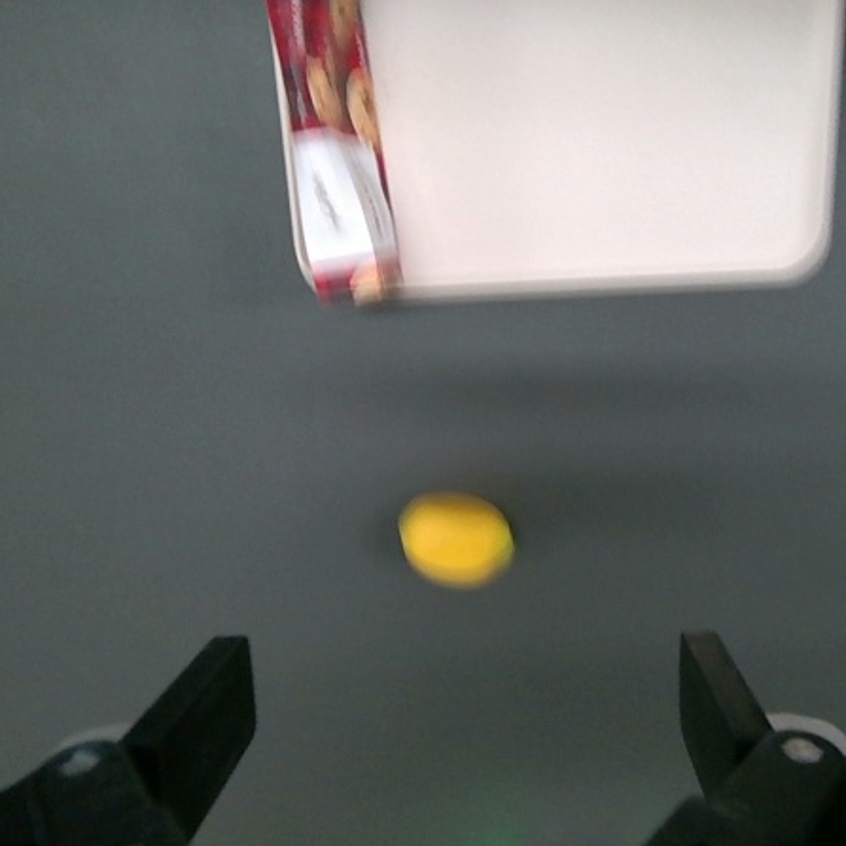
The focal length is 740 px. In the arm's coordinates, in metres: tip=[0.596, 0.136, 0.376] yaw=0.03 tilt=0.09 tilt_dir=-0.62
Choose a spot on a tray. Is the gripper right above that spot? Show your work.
Tray: pixel (663, 127)
Spot straight below the gripper: (456, 359)
Offset right in the picture ≈ 0.145 m
Offset up in the picture ≈ 0.159 m
Picture right, in the arm's axes = (cos(yaw), sin(yaw)) = (cos(0.03), sin(0.03)) = (1.000, 0.030)
Picture up, in the arm's axes = (-sin(yaw), cos(yaw)) = (-0.030, 1.000)
Move = offset right * picture right + offset up * picture up = 0.145 * (1.000, 0.030) + 0.159 * (-0.030, 1.000) = (0.140, 0.163) m
Goal = tip + move = (0.596, 0.136) + (0.140, 0.163) = (0.736, 0.299) m
Length of the move = sqrt(0.140^2 + 0.163^2) = 0.215 m
Lined up (within 0.02 m)? 0.215 >= 0.02, so no
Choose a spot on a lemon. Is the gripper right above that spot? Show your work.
Lemon: pixel (455, 540)
Spot straight below the gripper: (456, 359)
Offset right in the picture ≈ -0.004 m
Offset up in the picture ≈ -0.128 m
Picture right, in the arm's axes = (cos(yaw), sin(yaw)) = (cos(0.03), sin(0.03)) = (1.000, 0.030)
Picture up, in the arm's axes = (-sin(yaw), cos(yaw)) = (-0.030, 1.000)
Move = offset right * picture right + offset up * picture up = -0.004 * (1.000, 0.030) + (-0.128) * (-0.030, 1.000) = (0.000, -0.128) m
Goal = tip + move = (0.596, 0.136) + (0.000, -0.128) = (0.596, 0.008) m
Length of the move = sqrt(0.000^2 + (-0.128)^2) = 0.128 m
Lined up (within 0.02 m)? 0.128 >= 0.02, so no
